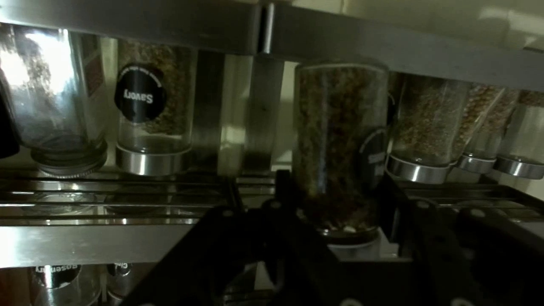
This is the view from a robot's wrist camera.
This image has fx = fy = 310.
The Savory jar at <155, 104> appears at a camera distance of 0.172 metres.
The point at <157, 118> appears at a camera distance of 0.176 metres.
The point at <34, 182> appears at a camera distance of 0.229 metres.
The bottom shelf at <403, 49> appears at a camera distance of 0.185 metres.
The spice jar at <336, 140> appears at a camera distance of 0.140 metres.
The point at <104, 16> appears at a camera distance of 0.145 metres.
